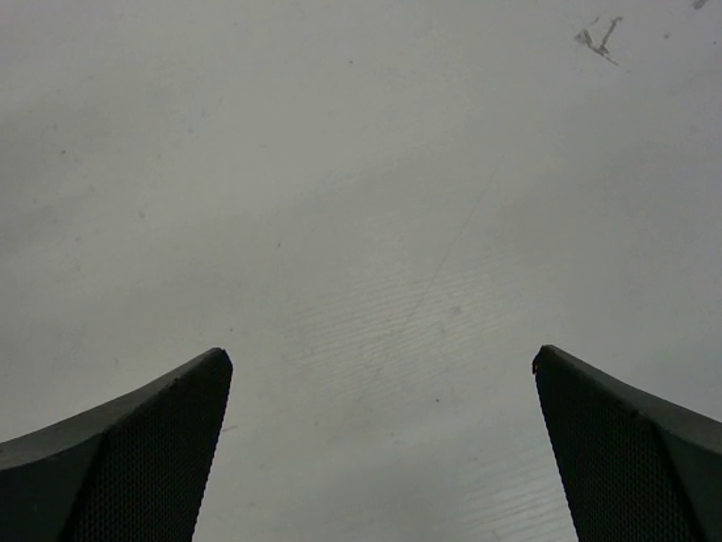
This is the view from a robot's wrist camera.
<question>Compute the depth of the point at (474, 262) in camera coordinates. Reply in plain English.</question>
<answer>Roughly 31.4 cm from the viewpoint.</answer>
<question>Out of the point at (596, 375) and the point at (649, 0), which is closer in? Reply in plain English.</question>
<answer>Should be the point at (596, 375).</answer>
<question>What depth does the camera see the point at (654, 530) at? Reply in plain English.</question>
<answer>Estimated at 8.1 cm.</answer>
